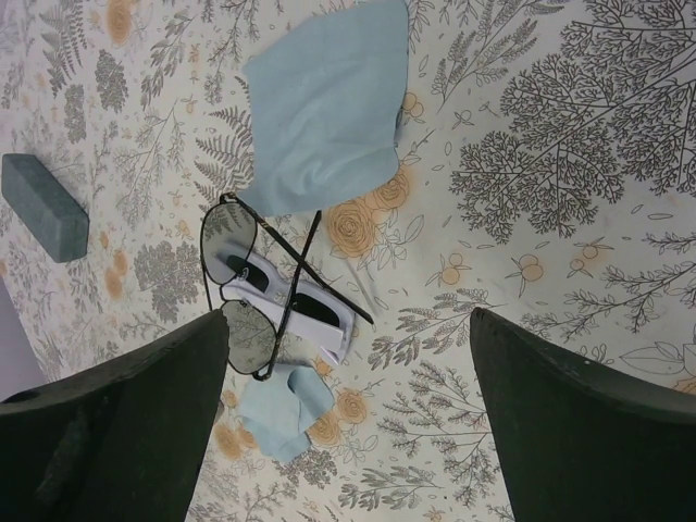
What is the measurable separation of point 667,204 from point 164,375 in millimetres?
215

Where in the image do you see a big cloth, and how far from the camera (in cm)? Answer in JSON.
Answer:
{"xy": [327, 103], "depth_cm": 28.2}

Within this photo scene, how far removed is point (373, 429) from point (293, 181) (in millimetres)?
195

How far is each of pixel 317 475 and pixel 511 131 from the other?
0.318 meters

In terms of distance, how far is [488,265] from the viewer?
0.245 metres

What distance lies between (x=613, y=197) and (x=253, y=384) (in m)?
0.316

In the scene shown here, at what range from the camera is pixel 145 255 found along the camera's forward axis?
45.7cm

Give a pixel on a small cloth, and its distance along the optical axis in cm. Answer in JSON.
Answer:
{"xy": [282, 409], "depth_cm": 36.6}

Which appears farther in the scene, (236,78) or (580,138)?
(236,78)

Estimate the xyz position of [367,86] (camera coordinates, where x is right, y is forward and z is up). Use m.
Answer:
(0.009, 0.262, 0.111)

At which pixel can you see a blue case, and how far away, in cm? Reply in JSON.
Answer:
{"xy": [44, 207], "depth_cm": 50.0}

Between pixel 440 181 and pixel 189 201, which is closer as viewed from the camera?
pixel 440 181

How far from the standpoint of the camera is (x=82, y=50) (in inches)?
17.41

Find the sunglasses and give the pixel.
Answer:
(250, 335)

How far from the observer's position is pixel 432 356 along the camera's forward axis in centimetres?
28.0

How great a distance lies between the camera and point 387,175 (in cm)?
26.8

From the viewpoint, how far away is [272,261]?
0.346 m

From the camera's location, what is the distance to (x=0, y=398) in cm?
75.3

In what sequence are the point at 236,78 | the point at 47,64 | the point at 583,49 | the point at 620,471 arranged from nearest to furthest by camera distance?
the point at 620,471, the point at 583,49, the point at 236,78, the point at 47,64

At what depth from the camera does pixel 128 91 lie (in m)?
0.411

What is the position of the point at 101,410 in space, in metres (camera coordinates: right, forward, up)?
(-0.044, 0.074, -0.025)
